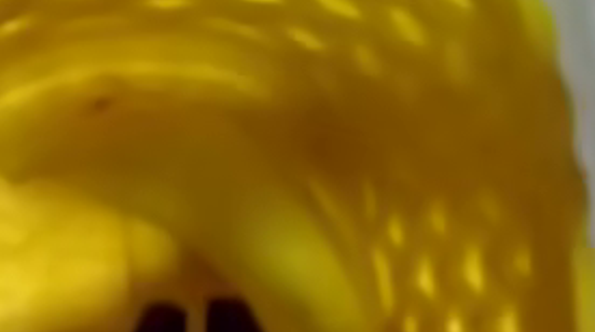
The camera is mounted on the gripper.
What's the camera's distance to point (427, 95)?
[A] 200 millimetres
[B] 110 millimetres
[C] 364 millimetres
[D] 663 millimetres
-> A
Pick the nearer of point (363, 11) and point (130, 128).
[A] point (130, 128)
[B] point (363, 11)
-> B
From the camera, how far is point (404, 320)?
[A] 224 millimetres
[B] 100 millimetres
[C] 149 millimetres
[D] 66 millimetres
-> A
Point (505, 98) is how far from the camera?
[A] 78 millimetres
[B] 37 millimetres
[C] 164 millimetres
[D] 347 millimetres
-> C
